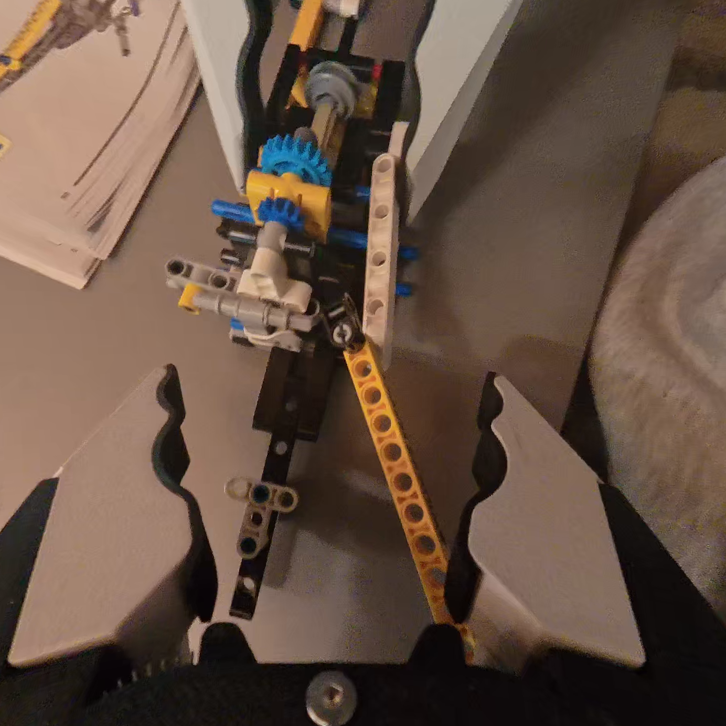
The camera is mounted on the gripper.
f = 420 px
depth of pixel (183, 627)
approx. 63mm

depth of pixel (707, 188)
approx. 195mm

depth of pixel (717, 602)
approx. 121mm

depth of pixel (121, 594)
approx. 59mm

